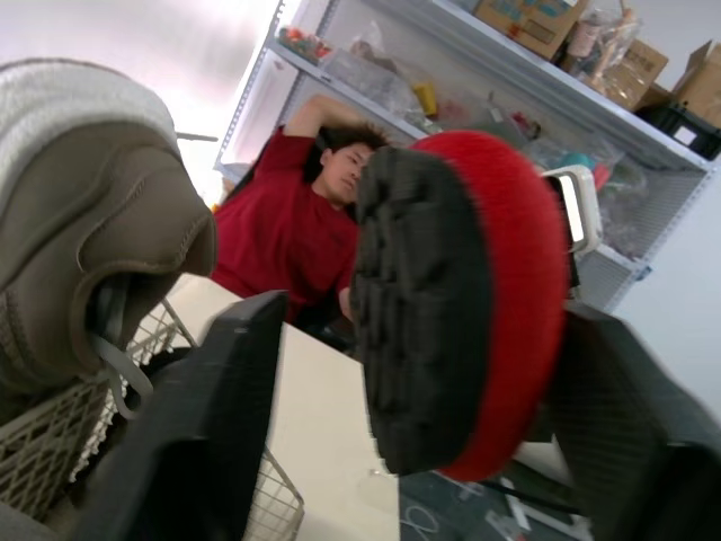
Q: I'd like the distance from the camera to the spot at pixel 276,38. Answer in millimetres.
A: 1374
Q: I want to know how far the spot at pixel 539,382 is from the camera. Answer in millimetres.
A: 74
Q: If I'm looking through this camera, how far away is the spot at pixel 372,494? Answer in millimetres.
A: 507
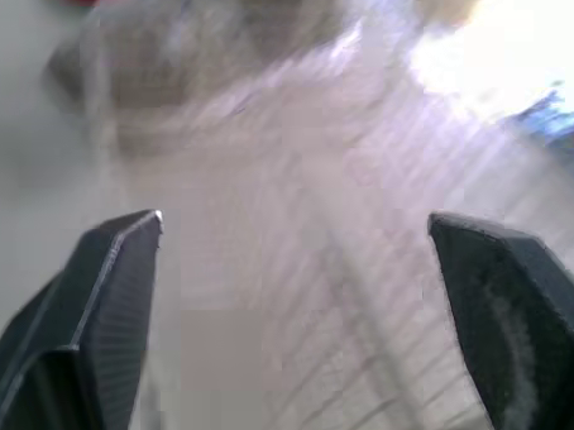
Q: I'd like the distance from the camera to the spot at pixel 383,256. Answer in millimetres.
A: 336
Q: I want to know how far the spot at pixel 259,337 is from the camera. Answer in millimetres.
A: 283
Q: If I'm looking through this camera, how far away is the spot at pixel 510,202? Answer in millimetres.
A: 395
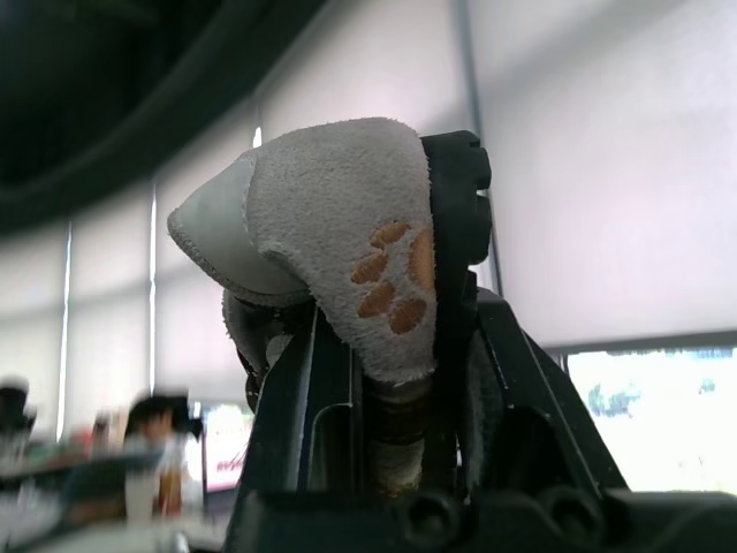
Q: I'd like the distance from the camera to the spot at pixel 245,169. Answer in millimetres.
A: 80
Q: I want to know how far the spot at pixel 327,141 is from the camera. Answer in millimetres.
A: 76
Q: If I'm looking through this camera, how far away is the spot at pixel 312,282? Answer in millimetres.
A: 68
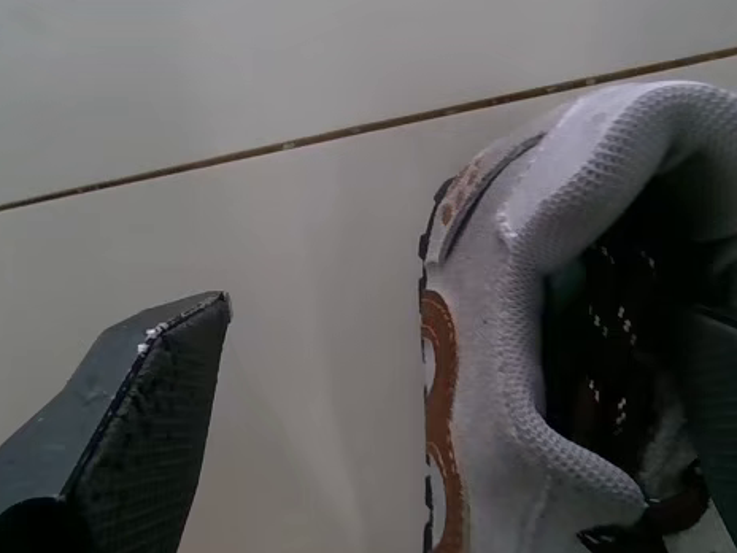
Q: I'd like the distance from the camera to the spot at pixel 43,433. Answer in millimetres.
A: 65
Q: I want to know how far the spot at pixel 26,201 is from the camera. Answer in millimetres.
A: 156
Q: If I'm looking through this camera, how far away is the spot at pixel 343,491? Answer in millimetres.
A: 141
